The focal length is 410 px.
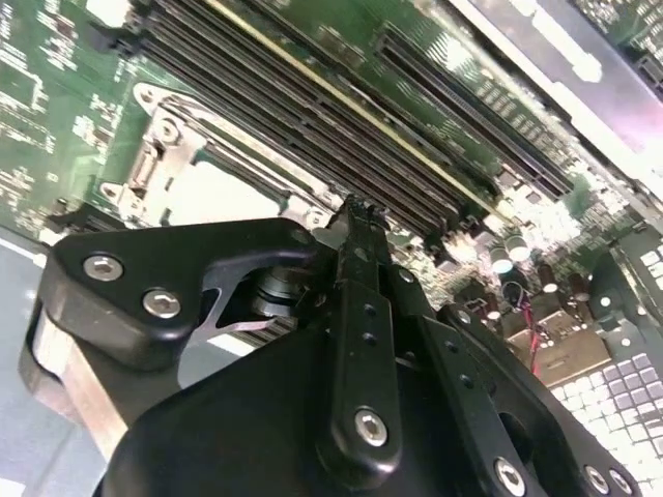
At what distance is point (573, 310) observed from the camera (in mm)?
188

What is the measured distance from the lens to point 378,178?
0.17 meters

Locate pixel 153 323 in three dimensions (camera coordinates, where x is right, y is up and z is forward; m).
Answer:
(-0.028, -0.012, 0.066)

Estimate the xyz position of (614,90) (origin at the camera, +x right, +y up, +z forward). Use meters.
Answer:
(0.049, 0.027, 0.070)

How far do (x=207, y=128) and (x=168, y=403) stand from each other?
121 millimetres

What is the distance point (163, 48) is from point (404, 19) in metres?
0.08

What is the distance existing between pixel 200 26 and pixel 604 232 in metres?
0.17

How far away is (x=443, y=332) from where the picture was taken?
95 mm

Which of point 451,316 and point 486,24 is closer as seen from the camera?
point 486,24

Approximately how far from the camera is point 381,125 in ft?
0.49

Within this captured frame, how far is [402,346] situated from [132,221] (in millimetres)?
147

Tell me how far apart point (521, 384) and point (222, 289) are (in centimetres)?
7.3

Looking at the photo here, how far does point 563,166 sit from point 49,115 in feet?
0.67

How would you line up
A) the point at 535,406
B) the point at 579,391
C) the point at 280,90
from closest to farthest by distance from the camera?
the point at 535,406 → the point at 280,90 → the point at 579,391

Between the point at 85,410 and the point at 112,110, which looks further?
the point at 112,110

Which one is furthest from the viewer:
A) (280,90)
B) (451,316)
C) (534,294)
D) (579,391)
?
(534,294)

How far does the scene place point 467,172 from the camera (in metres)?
0.16

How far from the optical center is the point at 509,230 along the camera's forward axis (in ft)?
0.58

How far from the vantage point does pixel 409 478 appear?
6.4cm

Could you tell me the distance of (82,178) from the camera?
0.606ft

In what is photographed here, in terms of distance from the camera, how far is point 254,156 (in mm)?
164

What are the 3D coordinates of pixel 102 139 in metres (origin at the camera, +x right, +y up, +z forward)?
(-0.095, 0.045, 0.170)

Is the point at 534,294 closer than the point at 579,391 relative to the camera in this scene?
No
